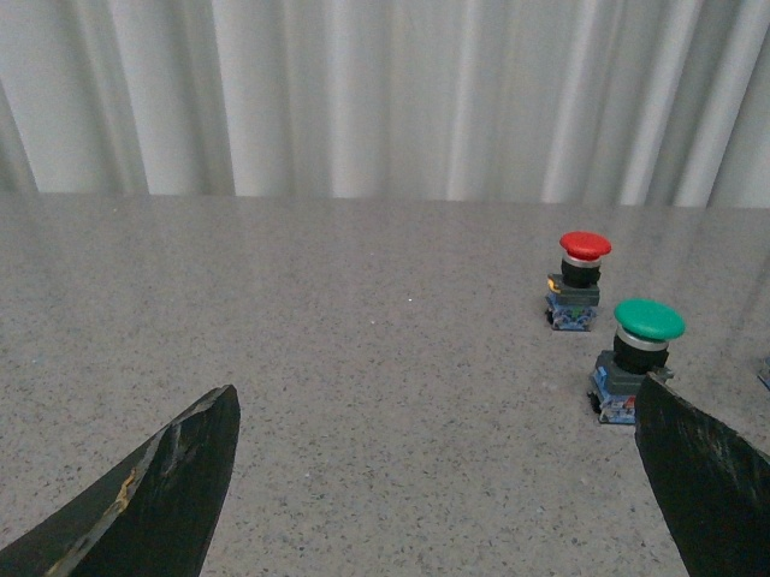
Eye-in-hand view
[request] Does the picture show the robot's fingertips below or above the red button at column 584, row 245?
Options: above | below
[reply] below
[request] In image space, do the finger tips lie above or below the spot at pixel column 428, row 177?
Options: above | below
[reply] below
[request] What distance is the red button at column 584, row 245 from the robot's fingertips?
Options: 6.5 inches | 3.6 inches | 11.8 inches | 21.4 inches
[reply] 11.8 inches
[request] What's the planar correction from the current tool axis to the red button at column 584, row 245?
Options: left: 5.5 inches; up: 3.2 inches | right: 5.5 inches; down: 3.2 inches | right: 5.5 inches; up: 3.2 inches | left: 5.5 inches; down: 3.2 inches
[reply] right: 5.5 inches; down: 3.2 inches
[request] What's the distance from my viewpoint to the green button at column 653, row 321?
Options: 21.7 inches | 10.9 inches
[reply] 10.9 inches
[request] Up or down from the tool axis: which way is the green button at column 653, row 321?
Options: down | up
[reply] down
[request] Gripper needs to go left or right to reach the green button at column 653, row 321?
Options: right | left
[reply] right
